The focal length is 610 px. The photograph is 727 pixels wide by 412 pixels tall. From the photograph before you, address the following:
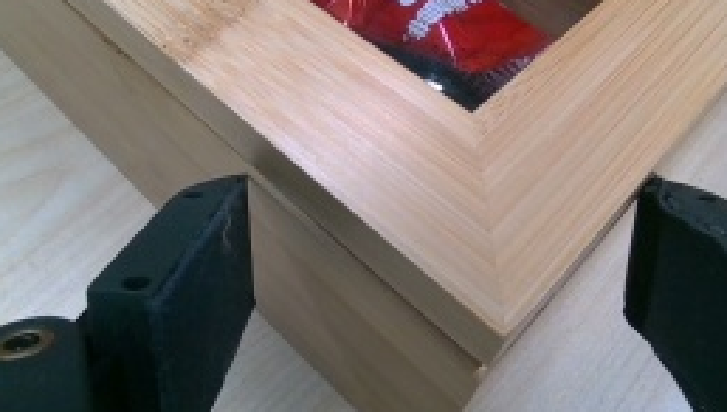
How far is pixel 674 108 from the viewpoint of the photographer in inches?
3.55

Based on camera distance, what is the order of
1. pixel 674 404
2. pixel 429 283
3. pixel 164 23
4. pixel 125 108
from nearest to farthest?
1. pixel 429 283
2. pixel 164 23
3. pixel 125 108
4. pixel 674 404

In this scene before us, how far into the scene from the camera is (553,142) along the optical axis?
86 millimetres

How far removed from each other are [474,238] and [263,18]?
5.0 cm

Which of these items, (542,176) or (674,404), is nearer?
(542,176)

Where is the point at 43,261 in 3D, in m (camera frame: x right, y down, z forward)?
(-0.087, 0.015, 0.170)

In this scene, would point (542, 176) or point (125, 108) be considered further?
point (125, 108)

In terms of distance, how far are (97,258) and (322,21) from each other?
108mm

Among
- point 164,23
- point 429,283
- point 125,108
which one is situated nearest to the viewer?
point 429,283

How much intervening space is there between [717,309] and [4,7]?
0.582ft

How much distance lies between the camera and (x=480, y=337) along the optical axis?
74 mm

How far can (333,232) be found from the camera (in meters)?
0.09

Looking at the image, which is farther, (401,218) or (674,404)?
(674,404)

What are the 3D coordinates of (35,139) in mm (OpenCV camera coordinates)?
(-101, -21, 192)

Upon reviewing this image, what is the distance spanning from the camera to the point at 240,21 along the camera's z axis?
0.10 meters

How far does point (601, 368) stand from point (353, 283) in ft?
0.31

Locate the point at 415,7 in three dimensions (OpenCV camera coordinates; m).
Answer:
(0.010, -0.038, 0.117)

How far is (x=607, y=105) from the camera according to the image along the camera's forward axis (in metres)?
0.09

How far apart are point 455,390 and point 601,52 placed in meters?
0.06

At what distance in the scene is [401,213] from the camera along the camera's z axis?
3.12 inches

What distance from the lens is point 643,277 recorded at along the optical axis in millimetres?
90

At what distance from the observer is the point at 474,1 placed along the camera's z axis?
0.12 meters
